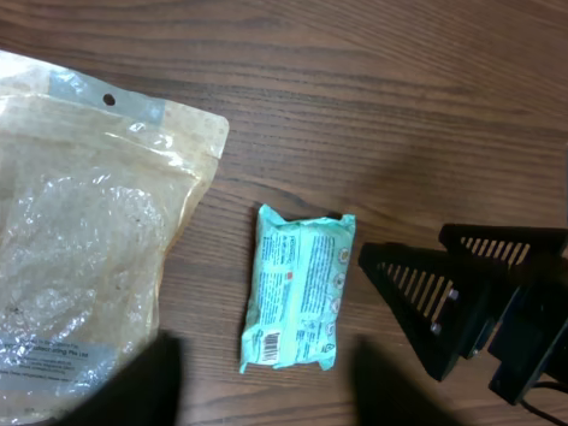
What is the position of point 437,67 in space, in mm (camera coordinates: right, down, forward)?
(132, -125, 343)

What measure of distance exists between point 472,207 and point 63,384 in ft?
1.168

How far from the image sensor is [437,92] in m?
0.346

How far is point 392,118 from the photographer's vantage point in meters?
0.333

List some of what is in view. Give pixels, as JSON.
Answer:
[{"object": "clear pouch", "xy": [57, 260]}]

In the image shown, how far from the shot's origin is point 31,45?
0.238 meters

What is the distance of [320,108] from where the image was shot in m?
0.310

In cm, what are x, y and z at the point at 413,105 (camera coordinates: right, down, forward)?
(10.9, -9.2, 33.8)

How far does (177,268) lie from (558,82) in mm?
399

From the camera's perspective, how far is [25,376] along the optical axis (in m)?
0.222

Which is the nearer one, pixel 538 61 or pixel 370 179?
pixel 370 179

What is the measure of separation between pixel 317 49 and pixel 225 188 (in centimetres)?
12.9

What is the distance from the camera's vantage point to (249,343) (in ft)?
0.950

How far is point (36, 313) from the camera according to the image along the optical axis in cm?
22.1

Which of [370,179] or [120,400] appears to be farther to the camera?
[370,179]

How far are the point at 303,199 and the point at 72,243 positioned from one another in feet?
0.551

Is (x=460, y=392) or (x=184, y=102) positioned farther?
(x=460, y=392)

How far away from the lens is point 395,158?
1.105 ft
